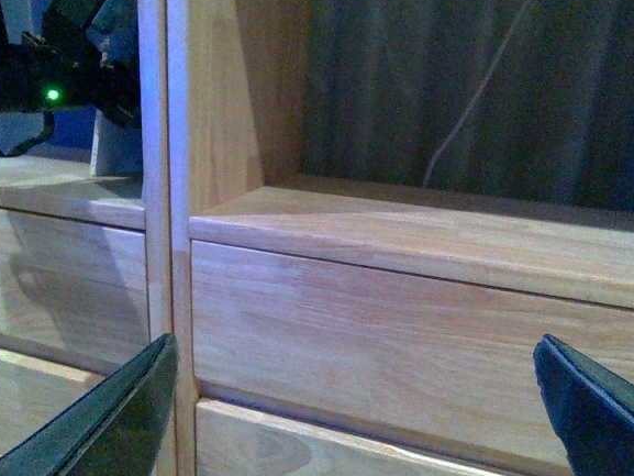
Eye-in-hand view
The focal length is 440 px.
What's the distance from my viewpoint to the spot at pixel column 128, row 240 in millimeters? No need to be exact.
Approx. 371 mm.
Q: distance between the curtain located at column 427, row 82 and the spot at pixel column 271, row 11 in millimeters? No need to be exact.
Approx. 291 mm.
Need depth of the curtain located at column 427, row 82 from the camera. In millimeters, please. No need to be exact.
Approx. 647 mm.
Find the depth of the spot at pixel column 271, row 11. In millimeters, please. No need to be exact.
Approx. 444 mm.
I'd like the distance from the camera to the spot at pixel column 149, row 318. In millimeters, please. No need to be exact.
Approx. 386 mm.
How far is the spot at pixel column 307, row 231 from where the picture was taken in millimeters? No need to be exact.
Approx. 333 mm.
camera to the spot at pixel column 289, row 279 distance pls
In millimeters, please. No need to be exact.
Approx. 340 mm.
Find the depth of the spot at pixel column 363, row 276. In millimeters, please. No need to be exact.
Approx. 322 mm.
